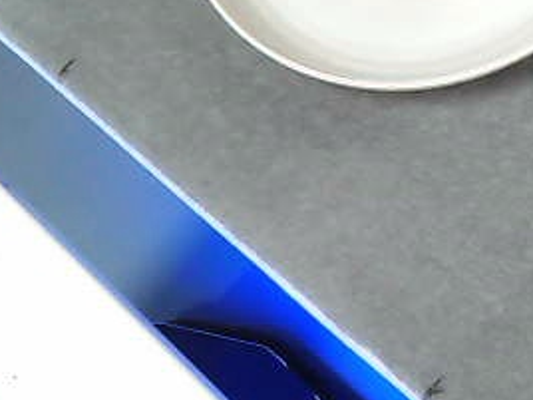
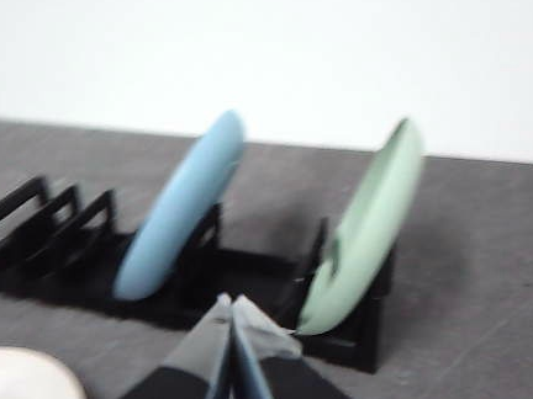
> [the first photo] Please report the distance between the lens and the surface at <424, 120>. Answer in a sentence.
Its depth is about 36.8 centimeters.
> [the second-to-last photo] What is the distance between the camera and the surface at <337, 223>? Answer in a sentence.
The surface at <337, 223> sits about 36.4 centimeters away.
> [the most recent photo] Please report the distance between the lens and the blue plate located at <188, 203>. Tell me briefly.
41.6 centimeters from the camera.
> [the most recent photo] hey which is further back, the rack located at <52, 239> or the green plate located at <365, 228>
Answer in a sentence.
The rack is more distant.
